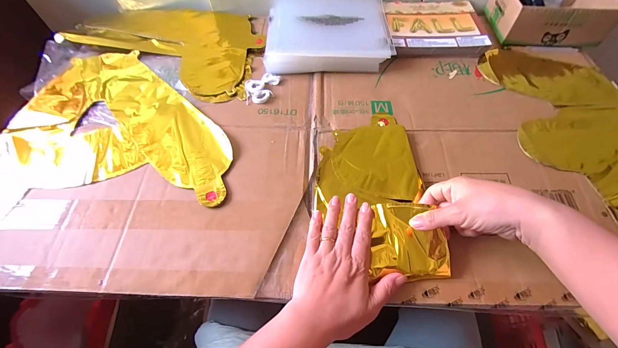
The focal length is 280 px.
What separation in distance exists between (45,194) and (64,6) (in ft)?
2.125

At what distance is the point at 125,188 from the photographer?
1.349 ft

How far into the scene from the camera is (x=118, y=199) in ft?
1.307

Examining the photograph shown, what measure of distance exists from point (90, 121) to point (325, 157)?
0.400 meters

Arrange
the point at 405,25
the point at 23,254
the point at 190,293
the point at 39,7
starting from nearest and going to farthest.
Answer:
the point at 190,293 < the point at 23,254 < the point at 405,25 < the point at 39,7

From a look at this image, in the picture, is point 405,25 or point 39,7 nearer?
point 405,25

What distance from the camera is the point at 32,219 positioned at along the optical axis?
0.390 meters

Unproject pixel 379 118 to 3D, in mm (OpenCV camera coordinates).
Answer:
(112, -88, 451)

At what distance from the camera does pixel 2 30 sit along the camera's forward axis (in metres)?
0.857

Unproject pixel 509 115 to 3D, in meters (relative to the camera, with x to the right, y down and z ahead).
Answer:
(0.322, -0.093, 0.452)

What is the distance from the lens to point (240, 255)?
35.3 centimetres

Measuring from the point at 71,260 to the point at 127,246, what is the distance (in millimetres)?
65

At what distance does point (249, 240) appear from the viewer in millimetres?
362

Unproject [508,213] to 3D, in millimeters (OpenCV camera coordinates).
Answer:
(186, 37, 262)

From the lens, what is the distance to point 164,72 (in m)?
0.540

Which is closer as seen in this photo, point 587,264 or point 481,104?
point 587,264

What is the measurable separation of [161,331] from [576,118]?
1.091 m

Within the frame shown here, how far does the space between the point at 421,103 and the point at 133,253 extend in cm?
47.7

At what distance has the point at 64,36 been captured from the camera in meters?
0.595

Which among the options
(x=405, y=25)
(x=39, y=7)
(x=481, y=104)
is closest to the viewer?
(x=481, y=104)

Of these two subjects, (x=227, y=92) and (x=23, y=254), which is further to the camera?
(x=227, y=92)

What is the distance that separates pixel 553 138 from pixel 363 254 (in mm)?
355

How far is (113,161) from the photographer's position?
0.434 m
